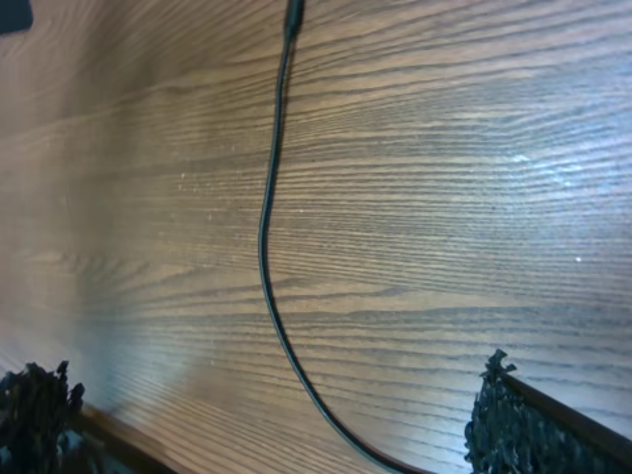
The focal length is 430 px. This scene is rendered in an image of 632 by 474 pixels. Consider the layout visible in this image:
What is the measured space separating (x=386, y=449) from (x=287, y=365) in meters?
0.09

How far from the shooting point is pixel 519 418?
0.275 feet

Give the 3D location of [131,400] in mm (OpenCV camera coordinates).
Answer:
(-198, 176, 440)

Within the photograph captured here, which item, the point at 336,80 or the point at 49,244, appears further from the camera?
the point at 49,244

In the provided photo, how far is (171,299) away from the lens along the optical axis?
383mm

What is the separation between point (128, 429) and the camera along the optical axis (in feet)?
1.46

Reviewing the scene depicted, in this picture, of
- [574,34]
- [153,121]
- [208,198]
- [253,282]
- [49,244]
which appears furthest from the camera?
[49,244]

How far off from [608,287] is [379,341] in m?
0.12

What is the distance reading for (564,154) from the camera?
0.683 ft

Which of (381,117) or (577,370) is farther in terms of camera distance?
(381,117)

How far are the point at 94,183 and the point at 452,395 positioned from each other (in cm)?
40.8

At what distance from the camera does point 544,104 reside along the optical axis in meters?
0.21

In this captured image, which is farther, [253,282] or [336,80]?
[253,282]

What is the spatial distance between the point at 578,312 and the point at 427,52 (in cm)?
15.2

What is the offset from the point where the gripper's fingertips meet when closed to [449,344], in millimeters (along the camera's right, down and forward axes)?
(83, 25, 150)

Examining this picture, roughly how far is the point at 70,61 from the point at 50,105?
72 millimetres

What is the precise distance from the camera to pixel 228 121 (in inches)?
12.81

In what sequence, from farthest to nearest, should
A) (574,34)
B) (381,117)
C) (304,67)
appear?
(304,67) > (381,117) > (574,34)

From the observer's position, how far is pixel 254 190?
0.32 metres

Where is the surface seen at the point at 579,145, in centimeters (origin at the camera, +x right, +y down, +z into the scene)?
(11.9, -4.1, 20.5)

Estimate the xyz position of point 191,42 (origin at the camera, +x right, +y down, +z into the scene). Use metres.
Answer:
(-0.103, -0.161, 0.343)

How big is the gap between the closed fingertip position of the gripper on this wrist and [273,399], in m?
0.24

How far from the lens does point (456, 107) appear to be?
9.16 inches

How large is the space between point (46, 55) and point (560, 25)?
0.54 metres

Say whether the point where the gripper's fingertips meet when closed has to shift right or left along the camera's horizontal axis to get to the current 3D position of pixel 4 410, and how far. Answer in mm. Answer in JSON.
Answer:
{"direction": "left", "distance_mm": 46}

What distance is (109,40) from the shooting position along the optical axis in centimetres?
41.1

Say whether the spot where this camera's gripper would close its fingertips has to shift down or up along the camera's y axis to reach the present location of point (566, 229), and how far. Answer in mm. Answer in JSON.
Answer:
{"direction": "up", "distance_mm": 38}
